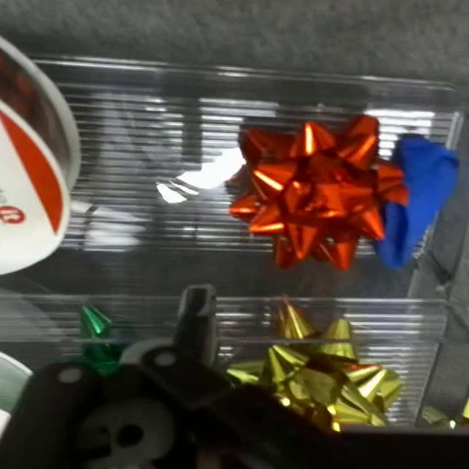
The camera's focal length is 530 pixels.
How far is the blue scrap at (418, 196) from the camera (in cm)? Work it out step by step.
Physical span ~ 5.4 cm
Edge pixels: (404, 264), (431, 140)
Span in the image = sqrt((431 - 404)**2 + (264 - 140)**2) = 127 px
Depth = focal length * physical span / span in the image = 530 * 5.4 / 127 = 22.5 cm
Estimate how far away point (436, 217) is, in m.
0.247
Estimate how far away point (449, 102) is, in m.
0.219
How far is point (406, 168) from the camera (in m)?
0.217
